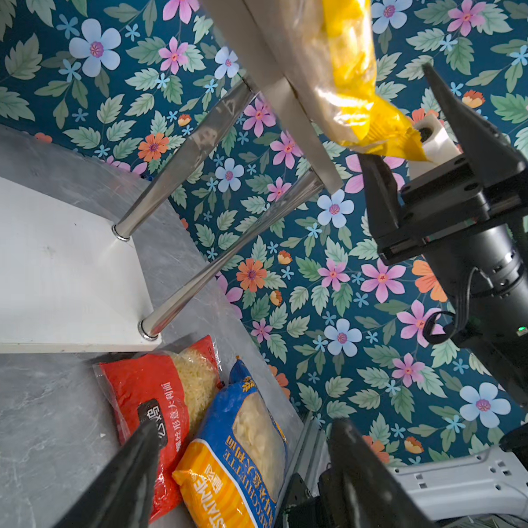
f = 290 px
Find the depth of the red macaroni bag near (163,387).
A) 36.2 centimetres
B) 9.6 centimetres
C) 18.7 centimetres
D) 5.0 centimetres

A

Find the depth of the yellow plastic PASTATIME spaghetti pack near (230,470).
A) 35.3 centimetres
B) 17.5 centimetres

A

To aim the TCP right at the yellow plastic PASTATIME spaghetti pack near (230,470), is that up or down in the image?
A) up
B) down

B

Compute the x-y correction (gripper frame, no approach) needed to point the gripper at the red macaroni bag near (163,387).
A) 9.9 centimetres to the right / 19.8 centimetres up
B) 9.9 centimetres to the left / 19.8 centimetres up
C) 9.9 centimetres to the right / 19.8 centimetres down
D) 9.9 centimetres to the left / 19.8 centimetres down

D

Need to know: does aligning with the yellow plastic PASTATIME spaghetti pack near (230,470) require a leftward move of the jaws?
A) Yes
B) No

A

